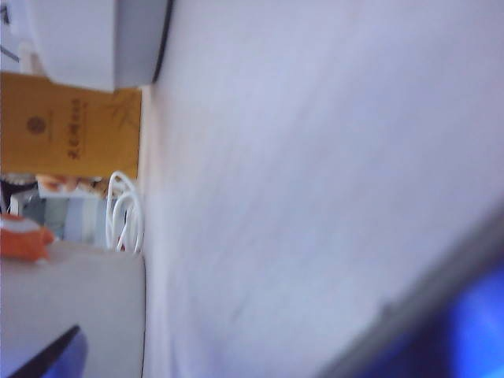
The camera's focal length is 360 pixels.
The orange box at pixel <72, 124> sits 27 centimetres from the gripper's fingertips.
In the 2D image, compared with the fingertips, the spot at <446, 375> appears lower.
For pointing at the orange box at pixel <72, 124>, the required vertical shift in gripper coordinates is down.
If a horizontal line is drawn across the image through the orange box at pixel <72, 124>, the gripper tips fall below it.
